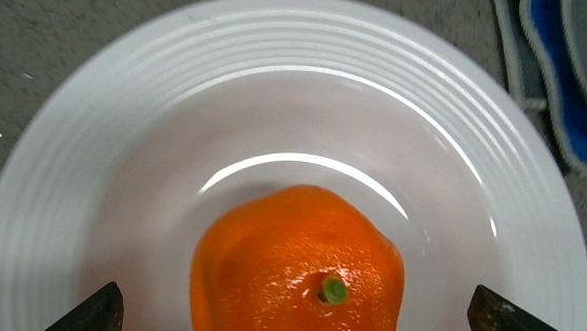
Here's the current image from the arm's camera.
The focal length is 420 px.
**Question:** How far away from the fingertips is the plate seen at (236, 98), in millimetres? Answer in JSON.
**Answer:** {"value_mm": 94}

